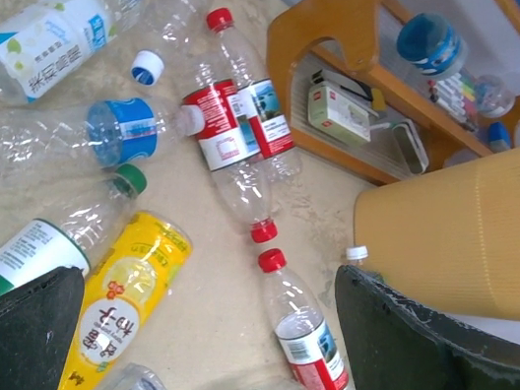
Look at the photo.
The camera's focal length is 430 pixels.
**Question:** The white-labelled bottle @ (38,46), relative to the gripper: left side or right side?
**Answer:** Left.

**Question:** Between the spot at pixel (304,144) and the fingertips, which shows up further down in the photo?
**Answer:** The fingertips.

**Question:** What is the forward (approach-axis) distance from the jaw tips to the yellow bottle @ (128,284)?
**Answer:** 10.8 centimetres.

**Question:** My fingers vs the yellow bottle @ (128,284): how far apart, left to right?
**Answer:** Left 7.7 centimetres.

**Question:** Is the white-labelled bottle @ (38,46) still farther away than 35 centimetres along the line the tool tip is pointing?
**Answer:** No.

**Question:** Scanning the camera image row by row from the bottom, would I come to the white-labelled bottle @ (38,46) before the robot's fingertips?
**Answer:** No.

